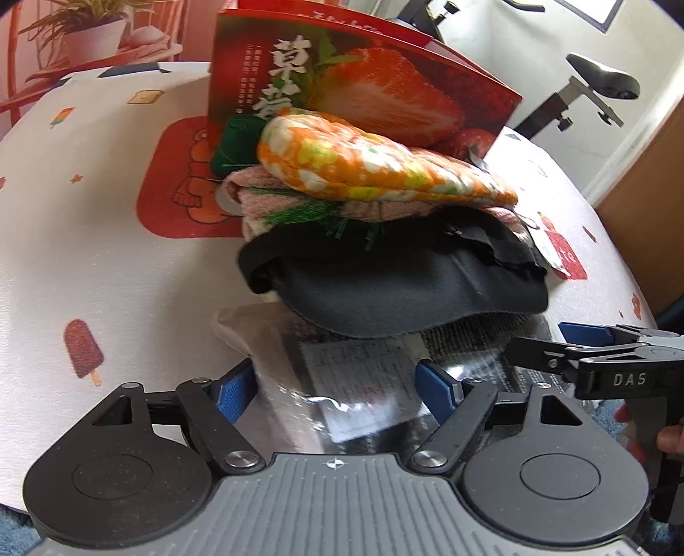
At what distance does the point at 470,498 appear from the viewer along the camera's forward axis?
1.82 inches

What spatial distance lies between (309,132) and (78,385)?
7.09 inches

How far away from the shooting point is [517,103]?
0.260 metres

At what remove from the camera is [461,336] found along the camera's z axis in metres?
0.199

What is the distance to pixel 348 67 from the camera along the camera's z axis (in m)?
0.215

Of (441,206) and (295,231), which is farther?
(441,206)

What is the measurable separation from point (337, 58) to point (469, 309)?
0.212m

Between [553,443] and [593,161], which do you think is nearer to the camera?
[553,443]

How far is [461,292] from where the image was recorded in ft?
0.553

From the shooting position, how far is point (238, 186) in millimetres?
165

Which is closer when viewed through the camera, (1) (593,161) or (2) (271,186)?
(2) (271,186)

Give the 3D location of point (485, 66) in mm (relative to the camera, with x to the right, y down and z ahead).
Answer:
(591, -877, 932)

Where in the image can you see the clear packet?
(364,385)

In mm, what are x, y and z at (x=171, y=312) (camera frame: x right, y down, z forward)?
(-95, 14, 166)

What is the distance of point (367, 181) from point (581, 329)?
240 mm

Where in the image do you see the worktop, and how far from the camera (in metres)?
(86,257), 0.166 metres

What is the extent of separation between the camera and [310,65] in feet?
0.684

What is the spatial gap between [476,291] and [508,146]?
50.3 cm

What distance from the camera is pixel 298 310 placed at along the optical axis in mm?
128
